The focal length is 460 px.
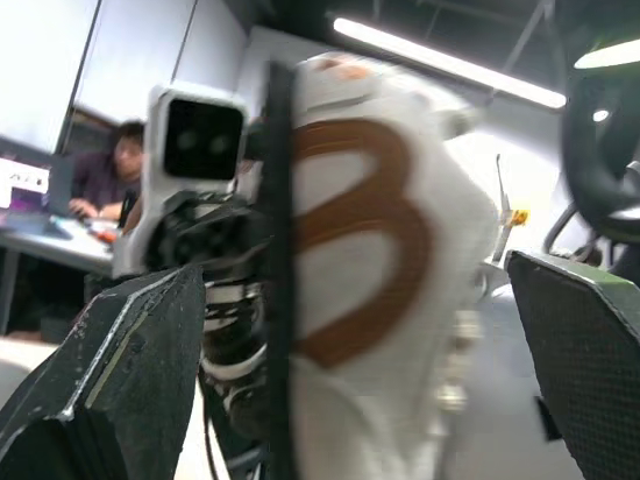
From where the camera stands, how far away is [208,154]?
0.221m

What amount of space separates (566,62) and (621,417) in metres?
0.214

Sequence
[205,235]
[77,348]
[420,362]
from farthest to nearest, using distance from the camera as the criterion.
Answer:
[205,235], [420,362], [77,348]

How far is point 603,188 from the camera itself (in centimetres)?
22.8

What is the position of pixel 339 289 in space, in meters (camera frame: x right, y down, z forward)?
(0.004, 0.011, 0.103)

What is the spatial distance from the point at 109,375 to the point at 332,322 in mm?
52

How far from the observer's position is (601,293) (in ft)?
0.236

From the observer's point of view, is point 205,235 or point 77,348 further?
point 205,235

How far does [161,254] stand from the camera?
0.684 feet

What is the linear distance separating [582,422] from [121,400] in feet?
0.241

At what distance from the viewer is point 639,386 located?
0.063m

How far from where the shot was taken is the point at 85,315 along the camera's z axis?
7.0cm

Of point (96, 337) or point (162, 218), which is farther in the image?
point (162, 218)

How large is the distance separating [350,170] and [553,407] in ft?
0.210

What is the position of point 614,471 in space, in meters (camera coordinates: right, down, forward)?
(0.044, 0.035, 0.069)

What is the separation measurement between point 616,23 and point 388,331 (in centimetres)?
20.0

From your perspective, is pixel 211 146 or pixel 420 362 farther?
pixel 211 146

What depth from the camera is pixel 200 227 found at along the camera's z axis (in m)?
0.192

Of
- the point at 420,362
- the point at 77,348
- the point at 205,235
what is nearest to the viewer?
the point at 77,348

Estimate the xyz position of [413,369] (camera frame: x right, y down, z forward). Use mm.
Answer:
(21, 29, 101)

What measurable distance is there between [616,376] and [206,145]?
0.630ft

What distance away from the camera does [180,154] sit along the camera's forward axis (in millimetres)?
215

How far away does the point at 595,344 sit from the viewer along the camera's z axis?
0.237ft
